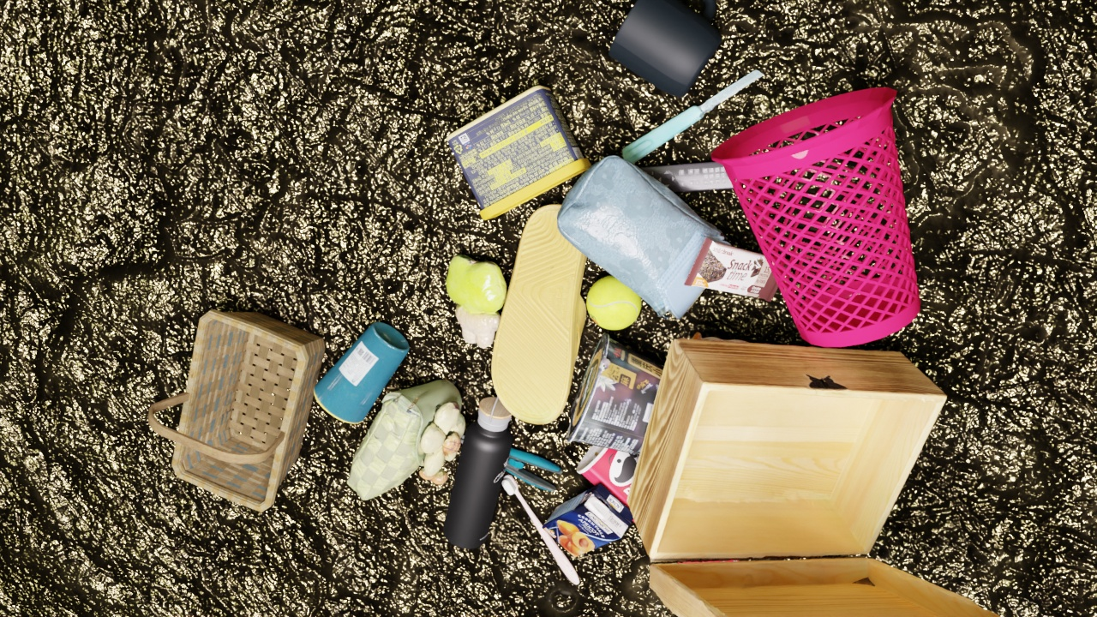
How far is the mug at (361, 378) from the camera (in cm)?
102.6
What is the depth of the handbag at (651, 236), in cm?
88.8
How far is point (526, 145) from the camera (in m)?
0.877
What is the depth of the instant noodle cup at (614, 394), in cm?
93.2
